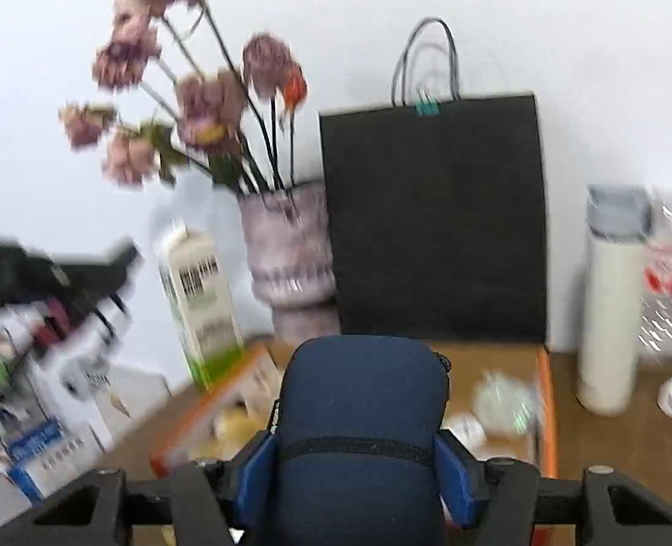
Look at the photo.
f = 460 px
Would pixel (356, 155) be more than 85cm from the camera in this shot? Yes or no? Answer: No.
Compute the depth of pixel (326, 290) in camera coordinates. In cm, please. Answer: 58.7
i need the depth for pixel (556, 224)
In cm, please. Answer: 51.5
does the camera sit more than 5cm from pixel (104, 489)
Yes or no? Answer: Yes.
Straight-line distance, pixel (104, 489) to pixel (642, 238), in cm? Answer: 42.4
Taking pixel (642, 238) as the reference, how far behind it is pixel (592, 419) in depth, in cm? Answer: 5.8
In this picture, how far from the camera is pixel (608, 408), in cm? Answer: 40.1
